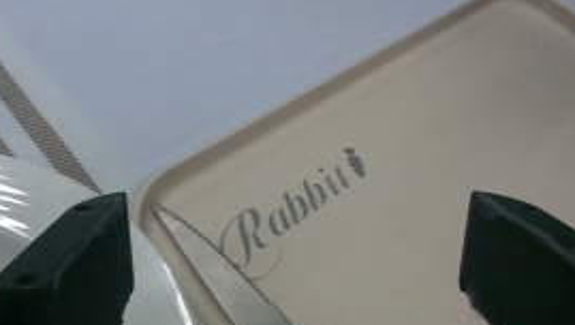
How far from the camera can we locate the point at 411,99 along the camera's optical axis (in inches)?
11.83

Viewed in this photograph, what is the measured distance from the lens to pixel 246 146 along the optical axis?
0.249 m

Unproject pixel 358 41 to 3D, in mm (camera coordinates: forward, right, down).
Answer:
(330, 48, -83)

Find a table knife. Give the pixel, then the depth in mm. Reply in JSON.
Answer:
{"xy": [257, 319], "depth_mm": 195}

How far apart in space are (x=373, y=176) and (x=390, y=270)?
0.055 meters

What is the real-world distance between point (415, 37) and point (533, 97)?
0.297ft

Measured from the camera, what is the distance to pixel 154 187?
21.4 cm

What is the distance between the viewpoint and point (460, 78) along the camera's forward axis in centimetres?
32.4

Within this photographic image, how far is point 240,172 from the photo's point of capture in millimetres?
239

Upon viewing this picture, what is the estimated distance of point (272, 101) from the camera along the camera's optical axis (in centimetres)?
27.9

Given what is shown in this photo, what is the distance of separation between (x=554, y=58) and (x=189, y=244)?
312 mm

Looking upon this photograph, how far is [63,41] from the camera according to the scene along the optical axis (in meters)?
0.270

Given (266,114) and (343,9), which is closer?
(266,114)

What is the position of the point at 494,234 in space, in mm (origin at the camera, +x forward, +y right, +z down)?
(73, 32, 11)

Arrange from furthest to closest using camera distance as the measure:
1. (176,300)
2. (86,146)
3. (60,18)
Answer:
(60,18)
(86,146)
(176,300)

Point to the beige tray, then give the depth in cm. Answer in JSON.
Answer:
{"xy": [471, 131], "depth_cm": 29.5}

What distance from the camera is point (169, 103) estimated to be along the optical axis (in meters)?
0.261

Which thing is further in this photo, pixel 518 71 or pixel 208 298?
pixel 518 71

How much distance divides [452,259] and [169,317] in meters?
0.147
